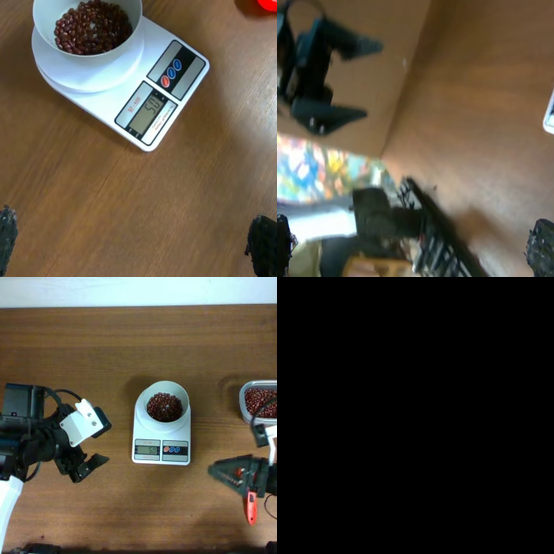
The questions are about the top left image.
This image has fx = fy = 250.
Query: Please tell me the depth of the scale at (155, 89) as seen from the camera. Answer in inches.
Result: 12.8 in.
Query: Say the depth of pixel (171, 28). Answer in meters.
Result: 0.368 m.
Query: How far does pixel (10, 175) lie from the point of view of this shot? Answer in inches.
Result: 12.4 in.
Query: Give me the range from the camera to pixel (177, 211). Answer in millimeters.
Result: 312 mm.
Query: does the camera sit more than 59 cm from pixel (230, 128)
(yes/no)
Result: No.
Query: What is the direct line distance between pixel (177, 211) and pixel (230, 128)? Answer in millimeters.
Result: 131 mm.
